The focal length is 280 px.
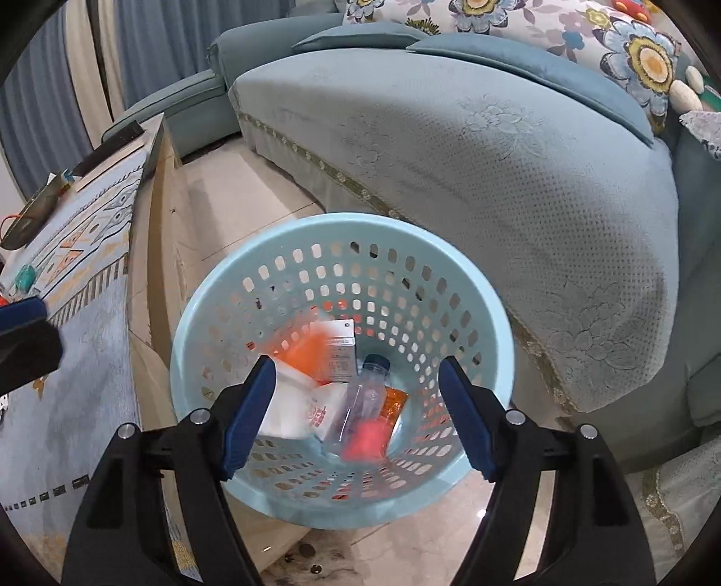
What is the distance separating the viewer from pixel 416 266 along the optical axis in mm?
276

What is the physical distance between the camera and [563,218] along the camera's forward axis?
22.1cm

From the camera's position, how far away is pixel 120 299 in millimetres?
145

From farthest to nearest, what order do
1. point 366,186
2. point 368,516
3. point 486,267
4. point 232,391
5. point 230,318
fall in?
1. point 366,186
2. point 486,267
3. point 230,318
4. point 368,516
5. point 232,391

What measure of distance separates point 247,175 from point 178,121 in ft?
2.017

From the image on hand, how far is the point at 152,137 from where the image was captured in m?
0.436

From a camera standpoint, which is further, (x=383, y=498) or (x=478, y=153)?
(x=478, y=153)

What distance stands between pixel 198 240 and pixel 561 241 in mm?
927

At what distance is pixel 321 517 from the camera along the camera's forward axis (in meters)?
0.120

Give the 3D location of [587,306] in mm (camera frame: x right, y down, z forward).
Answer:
(254, 15, 233)

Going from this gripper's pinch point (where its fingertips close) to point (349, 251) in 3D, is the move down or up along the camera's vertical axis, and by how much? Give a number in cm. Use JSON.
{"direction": "up", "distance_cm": 8.1}

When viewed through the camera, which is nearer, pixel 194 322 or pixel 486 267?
pixel 194 322

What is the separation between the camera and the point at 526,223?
10.46 inches

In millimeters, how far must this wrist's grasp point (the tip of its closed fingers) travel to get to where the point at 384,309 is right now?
219

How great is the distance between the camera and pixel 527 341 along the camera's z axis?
0.340m

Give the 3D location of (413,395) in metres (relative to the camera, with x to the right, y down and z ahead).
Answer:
(0.074, 0.140, 0.360)

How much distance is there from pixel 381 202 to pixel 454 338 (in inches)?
12.74

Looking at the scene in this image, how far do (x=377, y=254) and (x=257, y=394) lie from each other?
0.727 ft

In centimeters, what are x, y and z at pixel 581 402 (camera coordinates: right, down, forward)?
(30.1, 14.9, 26.6)

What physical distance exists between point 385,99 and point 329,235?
24.6 centimetres

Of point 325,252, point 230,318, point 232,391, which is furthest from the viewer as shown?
point 325,252

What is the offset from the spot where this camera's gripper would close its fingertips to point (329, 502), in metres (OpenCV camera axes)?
(-0.020, 0.094, 0.007)

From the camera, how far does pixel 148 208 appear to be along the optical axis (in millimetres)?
275

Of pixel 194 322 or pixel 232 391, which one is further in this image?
pixel 194 322

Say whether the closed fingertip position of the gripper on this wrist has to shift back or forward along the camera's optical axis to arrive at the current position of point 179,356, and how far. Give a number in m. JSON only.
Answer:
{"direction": "forward", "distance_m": 0.054}

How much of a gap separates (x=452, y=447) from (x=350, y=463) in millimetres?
172

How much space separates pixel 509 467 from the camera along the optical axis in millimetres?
53
